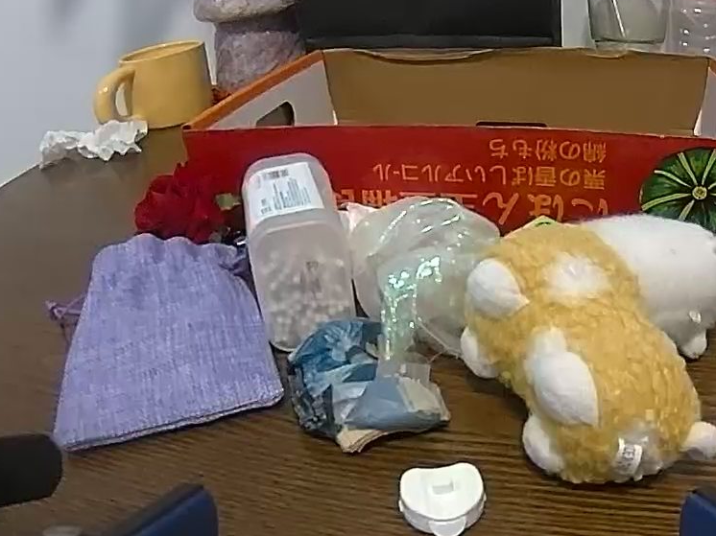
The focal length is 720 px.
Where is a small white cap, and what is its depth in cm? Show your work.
Position in the image: (441, 500)
Edges: (399, 508), (484, 496)
Span in the image = √((484 − 399)² + (508 − 496)²) = 86 px
Physical span ≈ 2.7 cm
Distance = focal length × physical span ÷ span in the image = 720 × 2.7 ÷ 86 = 22.6 cm
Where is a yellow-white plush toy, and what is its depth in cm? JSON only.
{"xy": [558, 321], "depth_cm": 23.4}
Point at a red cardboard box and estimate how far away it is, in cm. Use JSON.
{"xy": [521, 135], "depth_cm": 34.9}
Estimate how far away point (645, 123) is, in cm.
55.0
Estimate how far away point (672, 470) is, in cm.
24.1
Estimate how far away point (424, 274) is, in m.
0.281
